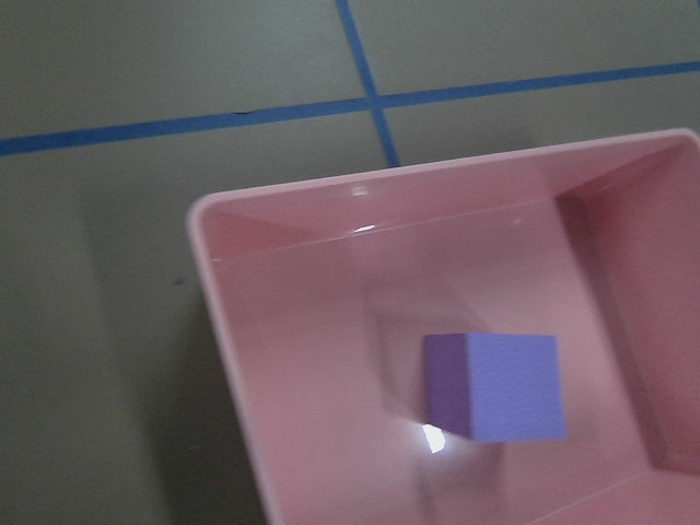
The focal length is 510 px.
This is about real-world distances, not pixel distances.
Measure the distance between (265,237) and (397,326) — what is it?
111 millimetres

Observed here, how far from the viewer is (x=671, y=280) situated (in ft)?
1.195

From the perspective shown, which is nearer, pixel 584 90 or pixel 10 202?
pixel 10 202

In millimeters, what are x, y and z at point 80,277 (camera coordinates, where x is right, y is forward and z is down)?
(-157, 295, 7)

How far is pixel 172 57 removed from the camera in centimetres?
33.7

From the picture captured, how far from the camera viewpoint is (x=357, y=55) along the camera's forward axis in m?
0.382

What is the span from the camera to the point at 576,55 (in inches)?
17.73

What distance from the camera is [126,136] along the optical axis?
318 millimetres

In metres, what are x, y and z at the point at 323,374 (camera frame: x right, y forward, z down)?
(-0.017, 0.325, 0.071)

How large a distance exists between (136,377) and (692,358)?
1.225ft

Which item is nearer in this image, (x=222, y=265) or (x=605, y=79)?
(x=222, y=265)

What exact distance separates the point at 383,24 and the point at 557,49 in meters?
0.164

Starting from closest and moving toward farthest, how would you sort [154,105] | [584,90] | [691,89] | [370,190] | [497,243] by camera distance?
1. [370,190]
2. [154,105]
3. [497,243]
4. [584,90]
5. [691,89]

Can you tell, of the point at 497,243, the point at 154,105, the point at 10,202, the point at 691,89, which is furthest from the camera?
the point at 691,89

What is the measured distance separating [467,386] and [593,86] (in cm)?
31.4

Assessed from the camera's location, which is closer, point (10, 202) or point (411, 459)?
point (10, 202)

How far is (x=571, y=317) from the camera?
391mm

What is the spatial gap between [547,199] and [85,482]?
0.370 metres

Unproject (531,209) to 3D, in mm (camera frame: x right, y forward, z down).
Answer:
(142, 398, -43)

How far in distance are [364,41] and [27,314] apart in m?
0.294

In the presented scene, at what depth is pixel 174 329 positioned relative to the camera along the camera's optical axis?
1.002ft

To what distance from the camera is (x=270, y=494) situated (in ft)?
0.691

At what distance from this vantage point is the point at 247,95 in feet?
1.143
